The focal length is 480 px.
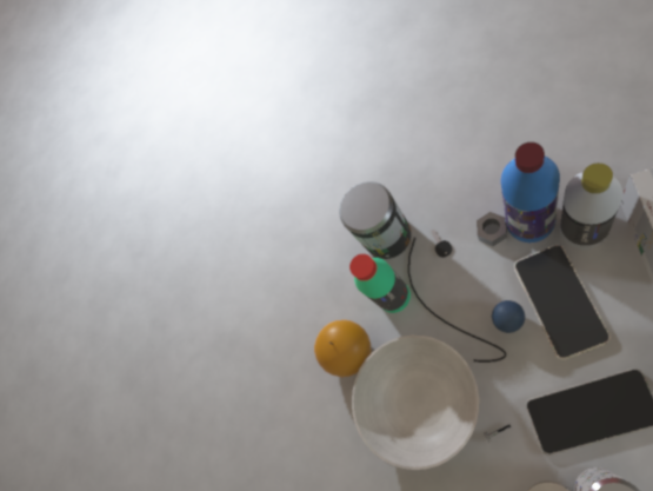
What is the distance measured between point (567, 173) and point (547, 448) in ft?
1.199

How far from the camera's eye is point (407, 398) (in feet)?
2.035

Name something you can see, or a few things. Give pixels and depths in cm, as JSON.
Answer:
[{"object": "bottle", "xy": [590, 206], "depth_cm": 50.6}, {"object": "can", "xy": [375, 219], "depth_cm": 61.2}, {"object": "bowl", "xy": [415, 402], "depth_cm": 61.4}]

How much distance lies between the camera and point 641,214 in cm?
53.1

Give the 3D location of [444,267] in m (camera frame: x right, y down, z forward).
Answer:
(0.169, 0.032, 0.668)

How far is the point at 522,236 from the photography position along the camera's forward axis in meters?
0.616

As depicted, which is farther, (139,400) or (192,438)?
(139,400)

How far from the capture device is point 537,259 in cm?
61.2

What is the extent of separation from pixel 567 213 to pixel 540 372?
19.9 centimetres

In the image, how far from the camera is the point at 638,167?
60.8 cm

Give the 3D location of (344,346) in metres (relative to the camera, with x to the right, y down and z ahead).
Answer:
(0.025, 0.131, 0.613)

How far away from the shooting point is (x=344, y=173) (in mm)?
790

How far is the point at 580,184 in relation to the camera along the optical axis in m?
0.508

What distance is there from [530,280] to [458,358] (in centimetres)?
14.4

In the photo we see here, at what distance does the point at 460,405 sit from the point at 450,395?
0.070 ft

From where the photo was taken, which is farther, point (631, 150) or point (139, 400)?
point (139, 400)

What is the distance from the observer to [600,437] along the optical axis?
0.511 metres
